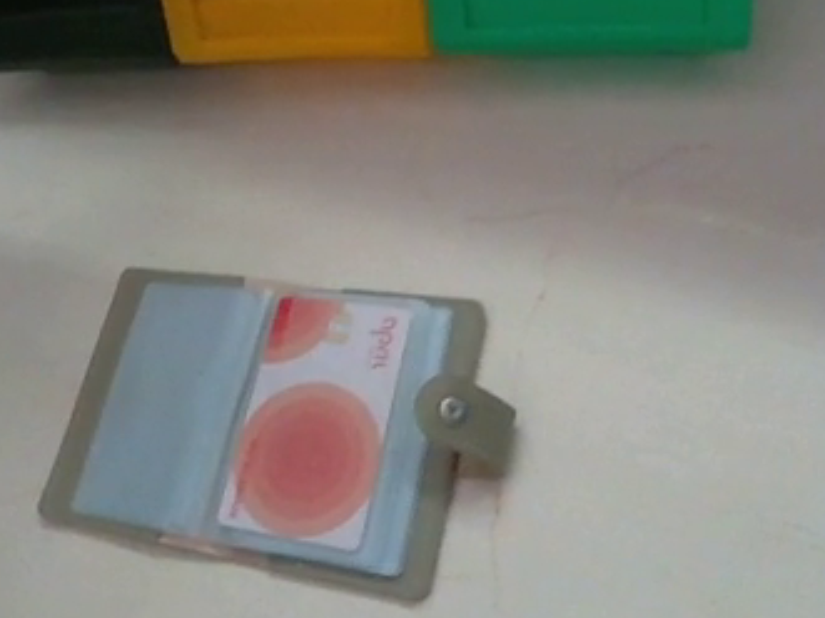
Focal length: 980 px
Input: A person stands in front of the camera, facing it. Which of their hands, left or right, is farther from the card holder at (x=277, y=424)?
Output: Left
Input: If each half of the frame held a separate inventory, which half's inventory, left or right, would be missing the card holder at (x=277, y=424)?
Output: Right
